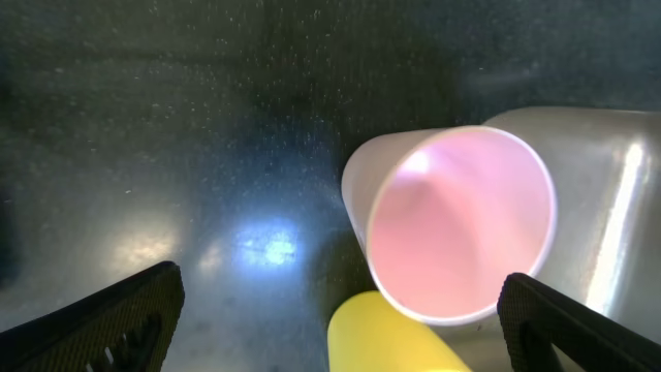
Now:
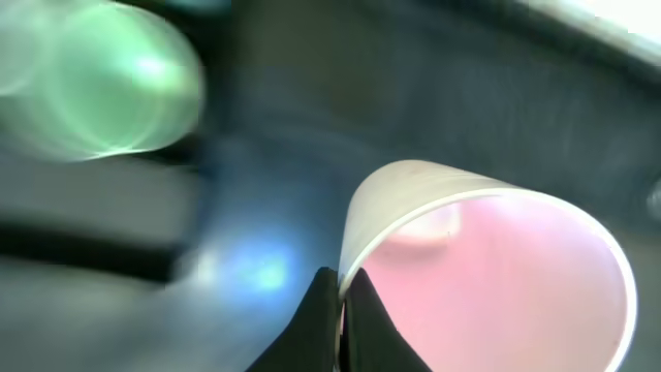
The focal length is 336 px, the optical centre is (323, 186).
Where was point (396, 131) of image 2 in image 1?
[263, 19]
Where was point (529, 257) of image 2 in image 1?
moved
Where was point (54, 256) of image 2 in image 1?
out of view
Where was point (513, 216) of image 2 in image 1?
moved
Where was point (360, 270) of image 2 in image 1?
on the gripper
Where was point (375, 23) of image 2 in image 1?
out of view
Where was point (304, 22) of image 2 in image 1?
out of view
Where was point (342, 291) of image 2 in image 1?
on the gripper
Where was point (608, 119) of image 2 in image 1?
out of view
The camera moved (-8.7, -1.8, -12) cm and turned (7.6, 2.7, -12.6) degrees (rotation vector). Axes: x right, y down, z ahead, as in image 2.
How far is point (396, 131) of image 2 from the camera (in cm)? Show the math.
In image 1: (263, 19)
Lens distortion: small
With the camera's turn undone = (263, 19) rotated by (-7.6, -2.7, 12.6) degrees = (282, 60)
Parallax in x = 282 - 396 = -114 px
Pixels from centre = 282 - 323 = -41 px
Depth = (focal length * move right - pixels from centre * move ahead) / parallax = (336 * (-8.7) - (-41) * (-12)) / (-114) = (-2923.2 - 492) / (-114) = -3415.2 / (-114) = 30.0 cm
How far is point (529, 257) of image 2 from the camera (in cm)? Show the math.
In image 1: it moved, so can't triangulate
Estimated depth ≈ 11.7 cm
